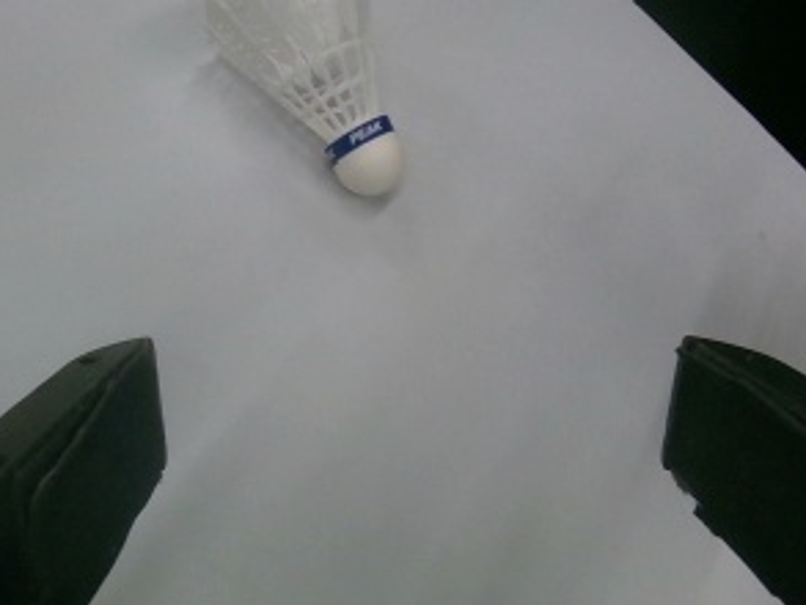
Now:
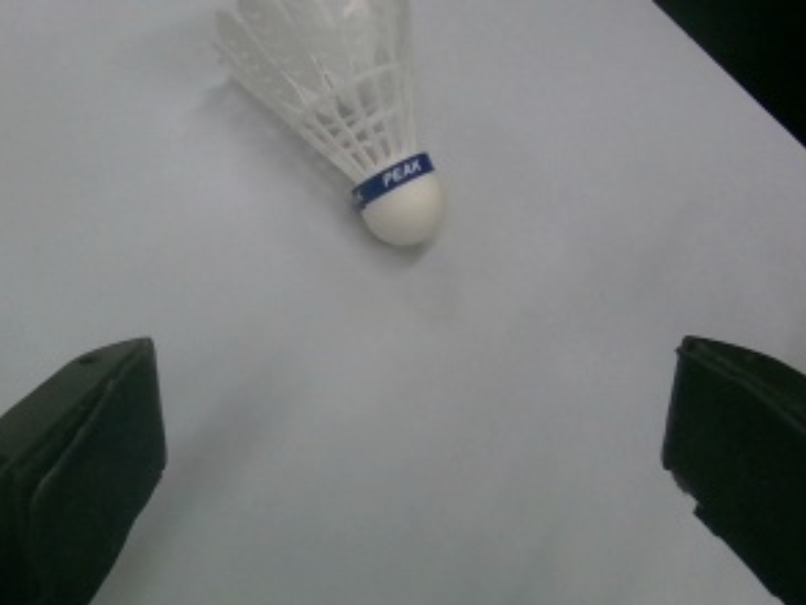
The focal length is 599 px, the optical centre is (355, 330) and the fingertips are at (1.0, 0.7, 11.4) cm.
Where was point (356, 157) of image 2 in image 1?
[328, 121]
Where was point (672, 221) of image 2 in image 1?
[613, 175]
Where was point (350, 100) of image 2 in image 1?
[322, 72]
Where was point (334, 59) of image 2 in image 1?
[305, 37]
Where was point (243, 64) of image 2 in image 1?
[229, 44]
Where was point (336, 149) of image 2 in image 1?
[311, 115]
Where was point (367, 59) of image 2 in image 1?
[333, 36]
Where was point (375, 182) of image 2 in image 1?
[344, 141]
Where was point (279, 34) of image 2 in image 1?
[258, 18]
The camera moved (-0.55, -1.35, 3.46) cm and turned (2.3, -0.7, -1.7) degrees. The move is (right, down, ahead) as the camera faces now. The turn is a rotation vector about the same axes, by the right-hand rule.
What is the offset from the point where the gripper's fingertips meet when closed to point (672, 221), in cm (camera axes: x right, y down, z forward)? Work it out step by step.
In image 1: (613, 175)
Lens distortion: small
Without the rotation = (613, 175) rotated by (-2.3, 0.7, 1.7) degrees = (623, 207)
Parallax in x = 623 - 672 = -49 px
Pixels from centre = 623 - 355 = 268 px
Depth = (focal length · move right - pixels from centre · move ahead) / parallax = (599 · (-0.55) - 268 · 3.46) / (-49) = (-329.45 - 927.28) / (-49) = -1256.73 / (-49) = 25.6 cm
Right of the camera = (x - centre x) · depth / focal length = (672 - 355) · 25.6 / 599 = 13.5 cm
Down from the camera = (y - centre y) · depth / focal length = (221 - 330) · 25.6 / 599 = -4.7 cm
From the fingertips = (right, down, depth) - fingertips = (13.5, -4.7, 25.6) - (1.0, 0.7, 11.4) = (12.5, -5.4, 14.2) cm
Between the fingers? no
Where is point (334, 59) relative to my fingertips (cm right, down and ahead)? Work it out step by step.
In image 1: (305, 37)
Lens distortion: small
Without the rotation = (305, 37) rotated by (-2.3, 0.7, 1.7) degrees = (321, 65)
Parallax in x = 321 - 334 = -13 px
Pixels from centre = 321 - 355 = -34 px
Depth = (focal length · move right - pixels from centre · move ahead) / parallax = (599 · (-0.55) - (-34) · 3.46) / (-13) = (-329.45 - (-117.64)) / (-13) = -211.81 / (-13) = 16.3 cm
Right of the camera = (x - centre x) · depth / focal length = (334 - 355) · 16.3 / 599 = -0.6 cm
Down from the camera = (y - centre y) · depth / focal length = (59 - 330) · 16.3 / 599 = -7.4 cm
From the fingertips = (right, down, depth) - fingertips = (-0.6, -7.4, 16.3) - (1.0, 0.7, 11.4) = (-1.6, -8.1, 4.9) cm
Between the fingers? no
